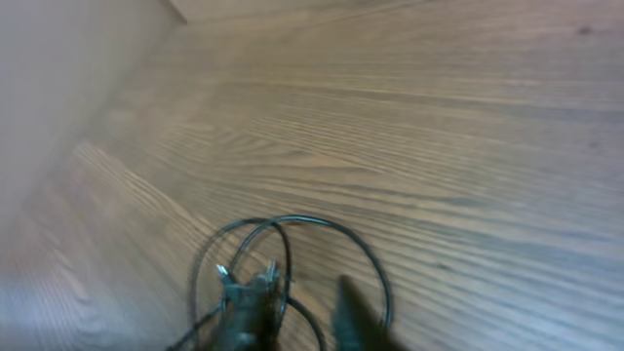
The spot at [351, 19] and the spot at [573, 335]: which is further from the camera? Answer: The spot at [351, 19].
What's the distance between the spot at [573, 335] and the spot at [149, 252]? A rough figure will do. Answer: ~414 millimetres.
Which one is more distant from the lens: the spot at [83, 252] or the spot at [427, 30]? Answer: The spot at [83, 252].
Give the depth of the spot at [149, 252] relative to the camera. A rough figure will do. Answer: ~398 millimetres.
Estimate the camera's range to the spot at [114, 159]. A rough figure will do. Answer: ~596 millimetres.
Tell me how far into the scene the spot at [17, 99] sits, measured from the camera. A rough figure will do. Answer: ~660 millimetres.
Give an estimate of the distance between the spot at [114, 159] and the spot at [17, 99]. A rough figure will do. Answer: ~284 millimetres.
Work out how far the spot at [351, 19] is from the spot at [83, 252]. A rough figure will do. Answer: ~528 millimetres.
